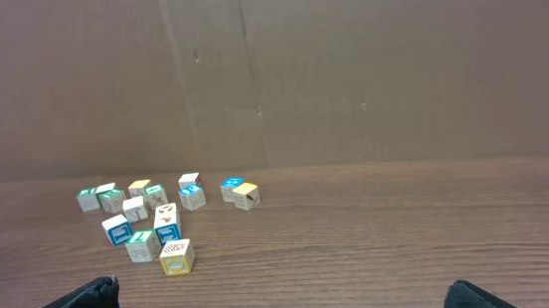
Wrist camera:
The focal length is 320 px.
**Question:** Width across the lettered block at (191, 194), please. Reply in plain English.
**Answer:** Roughly 1.5 inches.

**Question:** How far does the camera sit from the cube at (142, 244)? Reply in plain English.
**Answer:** About 16.1 inches from the camera.

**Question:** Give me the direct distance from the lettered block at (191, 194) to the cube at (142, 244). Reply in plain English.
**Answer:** Somewhere around 5.1 inches.

